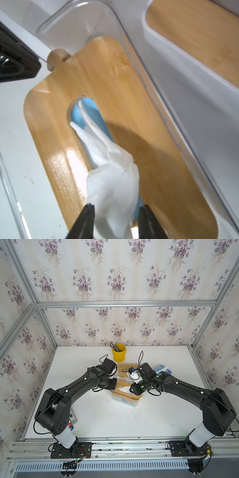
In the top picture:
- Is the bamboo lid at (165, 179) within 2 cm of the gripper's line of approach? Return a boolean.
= false
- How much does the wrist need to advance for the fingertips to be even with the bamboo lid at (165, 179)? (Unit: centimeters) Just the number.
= 2.1
